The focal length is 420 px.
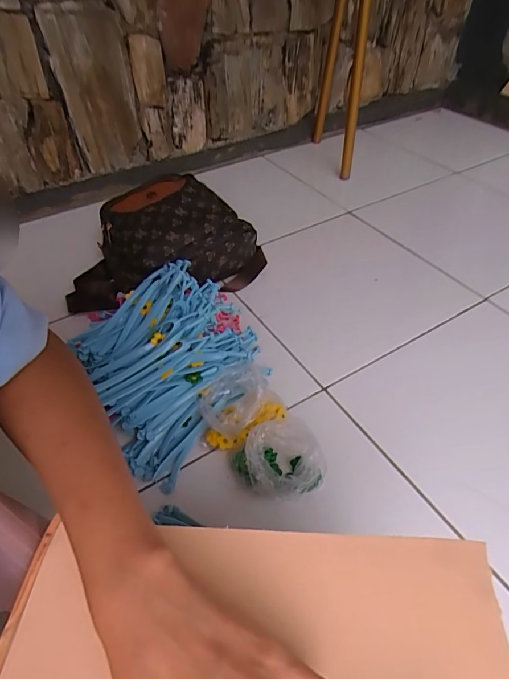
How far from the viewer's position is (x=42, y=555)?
0.265 m

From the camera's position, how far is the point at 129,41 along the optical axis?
2.860 ft

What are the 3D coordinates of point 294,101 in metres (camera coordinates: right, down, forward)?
(0.110, -0.661, 1.158)

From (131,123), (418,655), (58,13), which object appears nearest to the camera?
(418,655)

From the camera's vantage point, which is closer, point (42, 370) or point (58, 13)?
point (42, 370)

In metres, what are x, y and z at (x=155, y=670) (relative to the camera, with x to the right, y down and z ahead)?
(-0.045, 0.150, 0.189)

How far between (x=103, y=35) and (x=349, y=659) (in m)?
1.050

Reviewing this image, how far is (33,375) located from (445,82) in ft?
5.317

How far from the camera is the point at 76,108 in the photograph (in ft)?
2.980

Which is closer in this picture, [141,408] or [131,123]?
[141,408]

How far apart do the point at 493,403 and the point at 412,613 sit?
24.26 inches

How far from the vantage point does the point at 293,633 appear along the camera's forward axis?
0.794ft

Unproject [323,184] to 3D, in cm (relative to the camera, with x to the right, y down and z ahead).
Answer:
(17.5, -39.4, 105.9)

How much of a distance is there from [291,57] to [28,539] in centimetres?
118.2

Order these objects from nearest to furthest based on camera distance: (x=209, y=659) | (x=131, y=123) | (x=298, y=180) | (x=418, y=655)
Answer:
(x=209, y=659)
(x=418, y=655)
(x=131, y=123)
(x=298, y=180)

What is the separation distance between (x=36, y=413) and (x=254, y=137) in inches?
42.08

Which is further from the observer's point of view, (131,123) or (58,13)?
(131,123)

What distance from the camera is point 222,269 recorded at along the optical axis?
754 mm

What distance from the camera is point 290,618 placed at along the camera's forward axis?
0.247 meters

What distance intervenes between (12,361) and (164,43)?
1065 millimetres

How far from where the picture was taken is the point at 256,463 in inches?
20.09

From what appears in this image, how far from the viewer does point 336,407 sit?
2.061ft

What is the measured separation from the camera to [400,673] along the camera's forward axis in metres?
0.226
